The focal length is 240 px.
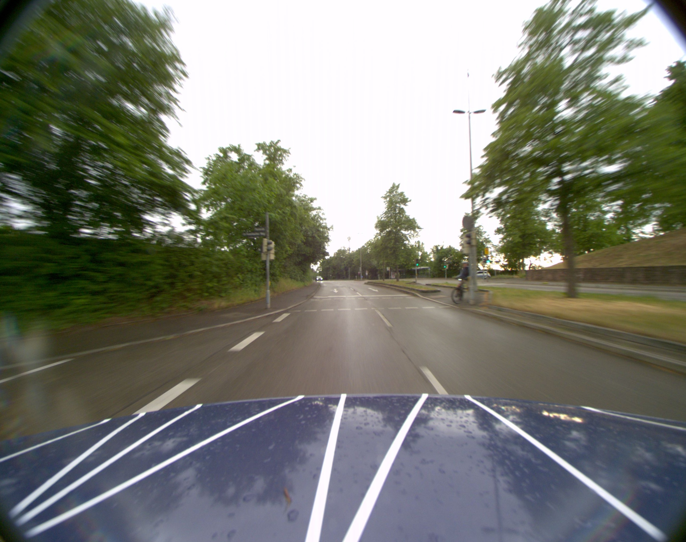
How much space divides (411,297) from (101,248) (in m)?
14.7

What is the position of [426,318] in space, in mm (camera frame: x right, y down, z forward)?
(2954, 1598, 8666)

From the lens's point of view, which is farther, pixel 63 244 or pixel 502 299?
pixel 502 299

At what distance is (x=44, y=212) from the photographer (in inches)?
261

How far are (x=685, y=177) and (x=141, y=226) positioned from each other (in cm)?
1533

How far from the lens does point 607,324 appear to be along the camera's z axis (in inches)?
214

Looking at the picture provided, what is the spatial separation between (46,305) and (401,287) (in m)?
19.3

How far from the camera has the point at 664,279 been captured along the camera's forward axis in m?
15.3

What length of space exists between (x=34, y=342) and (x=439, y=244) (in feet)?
200

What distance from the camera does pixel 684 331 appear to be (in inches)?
183

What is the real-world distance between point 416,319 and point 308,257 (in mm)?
24681

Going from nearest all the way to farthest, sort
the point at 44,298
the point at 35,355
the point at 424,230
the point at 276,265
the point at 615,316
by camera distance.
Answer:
the point at 35,355, the point at 615,316, the point at 44,298, the point at 276,265, the point at 424,230

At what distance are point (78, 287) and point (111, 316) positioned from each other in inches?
42.5

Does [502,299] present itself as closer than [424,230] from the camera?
Yes

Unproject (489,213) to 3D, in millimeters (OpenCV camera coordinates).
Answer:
(6014, -2502, 10002)

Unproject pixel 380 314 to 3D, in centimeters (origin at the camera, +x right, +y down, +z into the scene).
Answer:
(144, 163, 962)

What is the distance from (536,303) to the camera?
8.66m

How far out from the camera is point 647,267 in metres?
16.2

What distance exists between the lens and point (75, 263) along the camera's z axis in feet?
21.7

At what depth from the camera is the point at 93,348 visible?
549 centimetres

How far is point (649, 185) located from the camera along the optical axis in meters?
6.55

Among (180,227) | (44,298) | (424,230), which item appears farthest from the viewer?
(424,230)

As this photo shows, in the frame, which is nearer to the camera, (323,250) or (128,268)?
(128,268)
